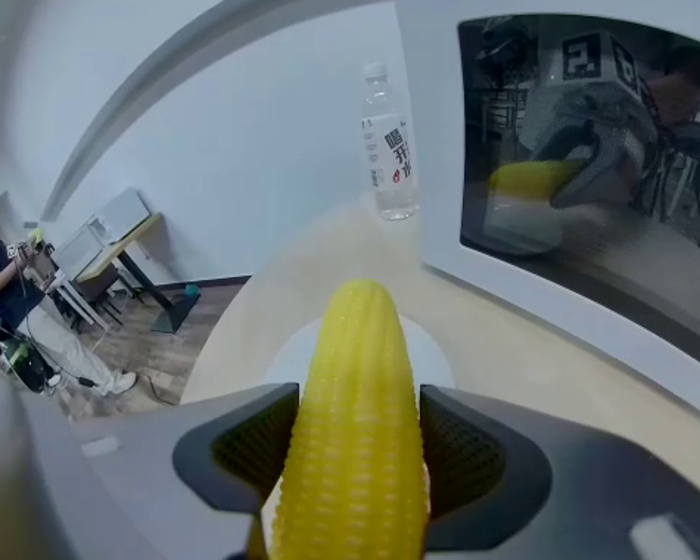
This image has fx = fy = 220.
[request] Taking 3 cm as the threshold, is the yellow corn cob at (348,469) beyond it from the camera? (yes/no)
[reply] Yes.
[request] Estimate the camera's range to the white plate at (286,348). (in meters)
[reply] About 0.203 m.
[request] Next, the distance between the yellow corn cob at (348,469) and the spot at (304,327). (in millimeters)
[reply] About 158 mm.
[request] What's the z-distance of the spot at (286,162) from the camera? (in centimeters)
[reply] About 97.2 cm.
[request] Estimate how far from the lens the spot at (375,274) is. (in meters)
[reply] About 0.264 m.
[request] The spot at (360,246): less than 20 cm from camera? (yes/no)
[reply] No.
